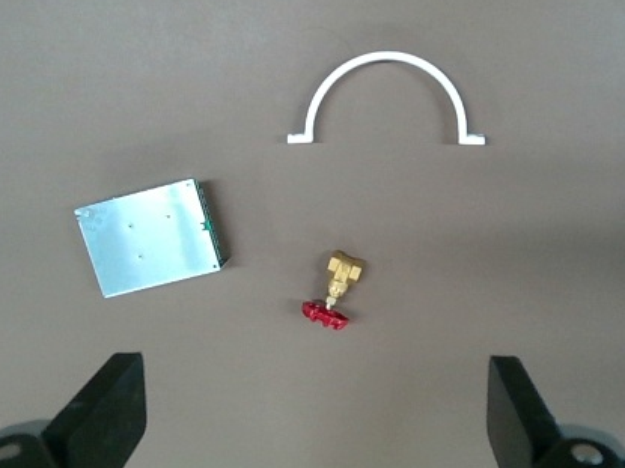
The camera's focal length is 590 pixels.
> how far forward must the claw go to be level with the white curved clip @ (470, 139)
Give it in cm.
For the fingertips to be even with the white curved clip @ (470, 139), the arm must advance 42cm.
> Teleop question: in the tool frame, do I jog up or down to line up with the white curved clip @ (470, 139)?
For pointing at the white curved clip @ (470, 139), the required vertical shift in the gripper's own frame is up.
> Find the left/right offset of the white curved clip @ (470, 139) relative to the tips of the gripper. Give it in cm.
Seen from the wrist camera, the white curved clip @ (470, 139) is offset from the fingertips by 13cm to the right.
